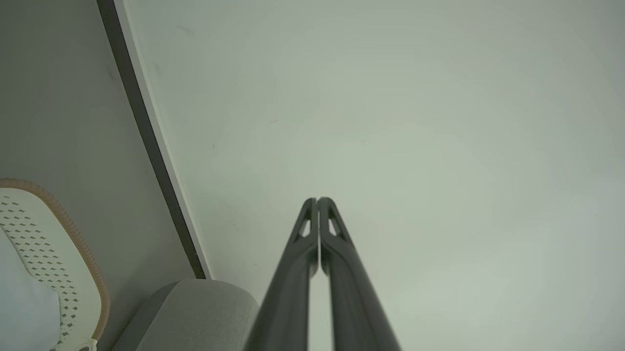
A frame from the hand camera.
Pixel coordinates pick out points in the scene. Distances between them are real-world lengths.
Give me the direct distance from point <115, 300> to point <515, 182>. 114.9 cm.
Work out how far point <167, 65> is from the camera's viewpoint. 57.3 cm.
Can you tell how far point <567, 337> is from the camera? 110.6 cm.
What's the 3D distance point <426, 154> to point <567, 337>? 136.6 cm.
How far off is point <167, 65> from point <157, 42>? 5.1 cm.
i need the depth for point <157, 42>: 54.8 cm.
